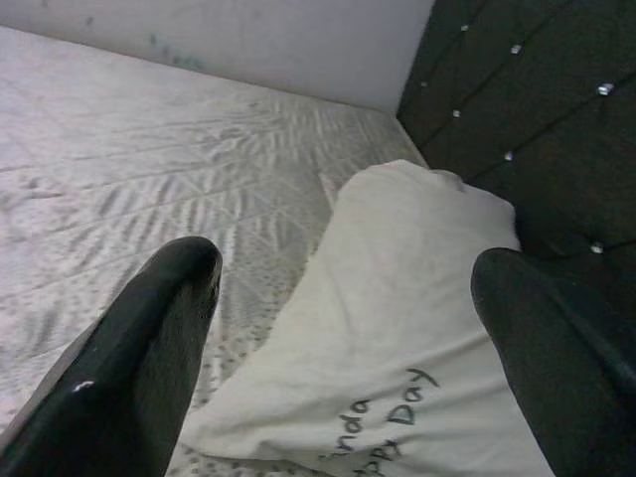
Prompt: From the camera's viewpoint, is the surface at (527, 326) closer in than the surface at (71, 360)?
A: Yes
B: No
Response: B

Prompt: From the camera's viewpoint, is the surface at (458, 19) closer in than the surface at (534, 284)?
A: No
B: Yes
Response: A

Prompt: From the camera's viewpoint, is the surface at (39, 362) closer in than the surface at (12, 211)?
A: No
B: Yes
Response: B

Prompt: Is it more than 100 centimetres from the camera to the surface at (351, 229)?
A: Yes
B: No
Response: B

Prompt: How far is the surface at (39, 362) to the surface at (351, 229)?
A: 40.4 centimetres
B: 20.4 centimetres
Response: A

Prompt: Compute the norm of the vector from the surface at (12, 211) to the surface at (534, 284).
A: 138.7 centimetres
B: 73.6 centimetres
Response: B

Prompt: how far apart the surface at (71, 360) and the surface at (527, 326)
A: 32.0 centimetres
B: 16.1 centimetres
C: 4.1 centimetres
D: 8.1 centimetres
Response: D

